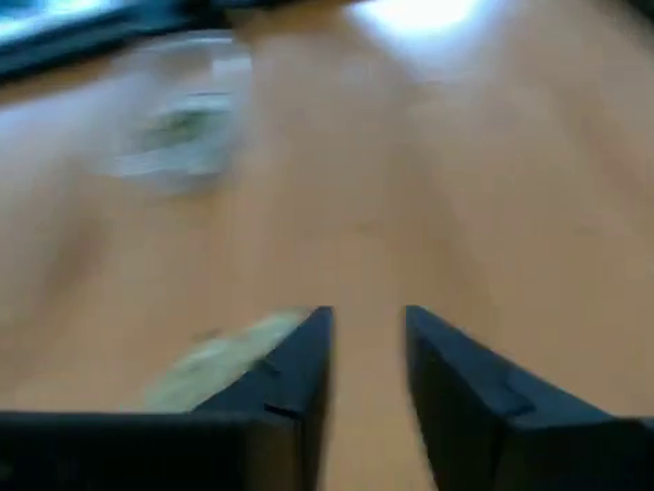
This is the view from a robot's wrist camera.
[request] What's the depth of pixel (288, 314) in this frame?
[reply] 25.5 centimetres
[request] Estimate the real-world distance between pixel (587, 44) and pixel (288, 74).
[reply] 24.3 centimetres
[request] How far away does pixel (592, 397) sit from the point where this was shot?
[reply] 19.7 centimetres
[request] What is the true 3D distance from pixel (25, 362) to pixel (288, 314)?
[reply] 17.3 centimetres
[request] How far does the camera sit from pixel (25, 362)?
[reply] 27.4 centimetres
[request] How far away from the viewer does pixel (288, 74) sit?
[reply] 39.9 centimetres
